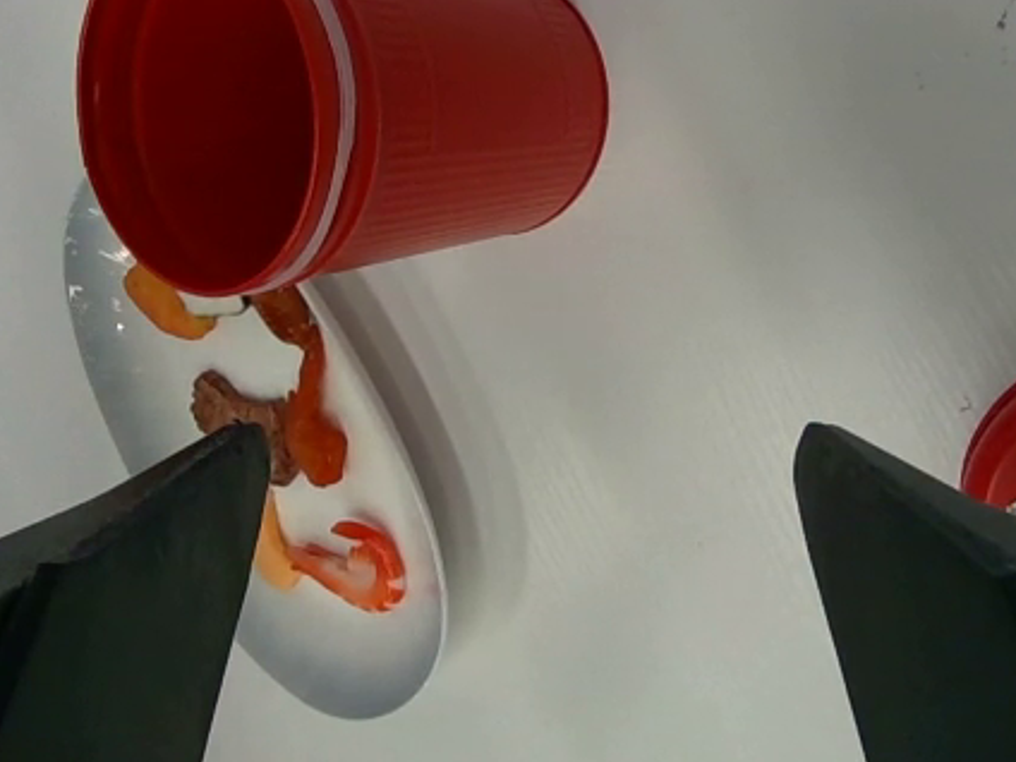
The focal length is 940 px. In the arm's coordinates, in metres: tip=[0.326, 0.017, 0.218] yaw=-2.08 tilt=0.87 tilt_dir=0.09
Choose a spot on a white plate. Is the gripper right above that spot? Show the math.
White plate: pixel (355, 664)
Spot straight below the gripper: (866, 283)
Error right in the image ≈ -0.236 m
Error up in the image ≈ -0.211 m
Image right, in the arm's axes = (cos(yaw), sin(yaw)) = (cos(-2.08), sin(-2.08)) = (-0.487, -0.873)
Image up, in the arm's axes = (-sin(yaw), cos(yaw)) = (0.873, -0.487)
Move = error right · image right + error up · image up = -0.236 · (-0.487, -0.873) + (-0.211) · (0.873, -0.487) = (-0.069, 0.309) m
Target = tip + move = (0.326, 0.017) + (-0.069, 0.309) = (0.257, 0.326) m
Distance to move = √((-0.069)² + 0.309²) = 0.317 m
Lined up (within 0.02 m)? 0.317 ≥ 0.02, so no
